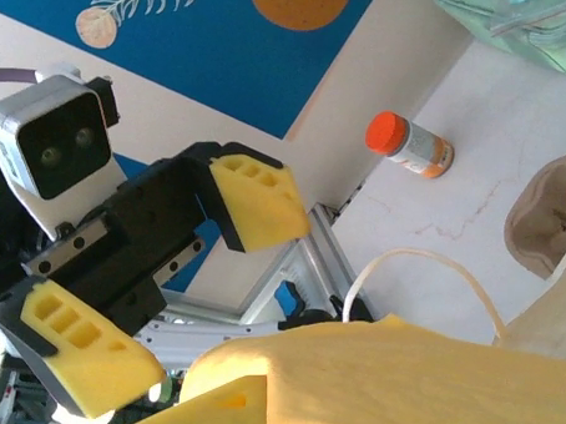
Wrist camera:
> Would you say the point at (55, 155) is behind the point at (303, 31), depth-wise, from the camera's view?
no
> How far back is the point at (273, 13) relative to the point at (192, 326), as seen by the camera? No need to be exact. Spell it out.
nine centimetres
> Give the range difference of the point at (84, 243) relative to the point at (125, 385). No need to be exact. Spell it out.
six centimetres
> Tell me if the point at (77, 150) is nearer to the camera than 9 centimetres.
no
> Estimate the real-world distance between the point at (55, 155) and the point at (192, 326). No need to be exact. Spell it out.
thirty-nine centimetres
